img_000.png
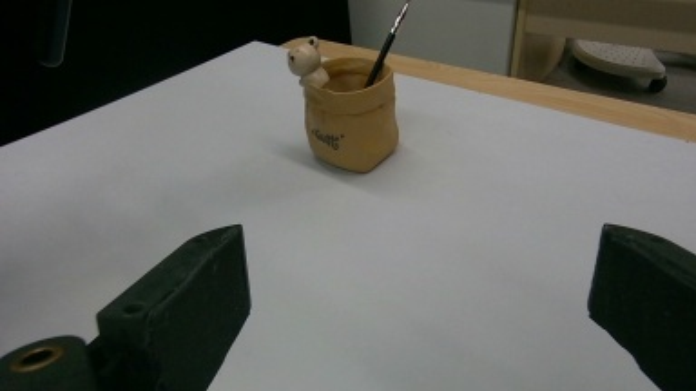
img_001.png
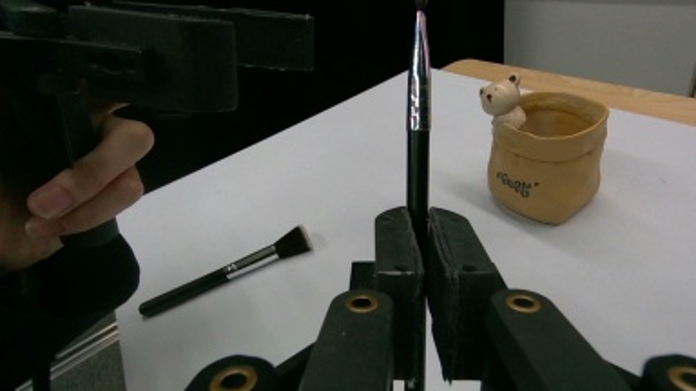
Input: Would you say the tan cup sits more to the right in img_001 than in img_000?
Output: yes
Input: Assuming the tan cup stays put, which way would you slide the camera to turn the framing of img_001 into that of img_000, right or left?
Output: right
